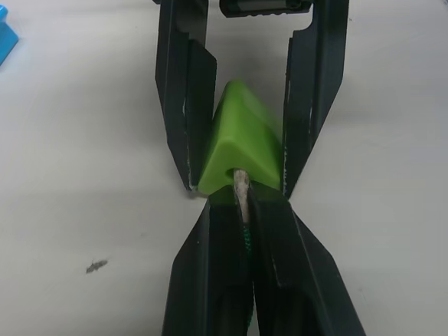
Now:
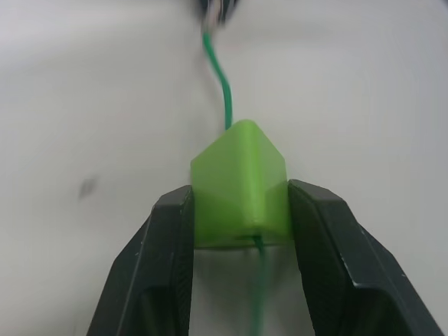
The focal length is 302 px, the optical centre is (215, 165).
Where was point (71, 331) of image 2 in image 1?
out of view
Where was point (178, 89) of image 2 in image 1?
hidden
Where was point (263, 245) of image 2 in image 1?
on the gripper
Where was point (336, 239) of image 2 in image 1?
on the gripper
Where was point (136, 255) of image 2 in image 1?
on the gripper
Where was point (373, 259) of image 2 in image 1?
on the gripper
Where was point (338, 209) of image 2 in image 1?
on the gripper
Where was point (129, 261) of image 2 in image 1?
on the gripper
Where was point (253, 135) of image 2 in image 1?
moved
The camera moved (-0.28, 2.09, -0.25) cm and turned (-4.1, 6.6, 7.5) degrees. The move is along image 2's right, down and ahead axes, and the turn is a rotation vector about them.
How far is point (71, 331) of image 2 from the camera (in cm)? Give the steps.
Match in image 1: out of view, so can't triangulate
Depth by eye ≈ 8.6 cm
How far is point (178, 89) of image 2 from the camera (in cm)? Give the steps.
Match in image 1: hidden, so can't triangulate
Depth by eye ≈ 12.1 cm
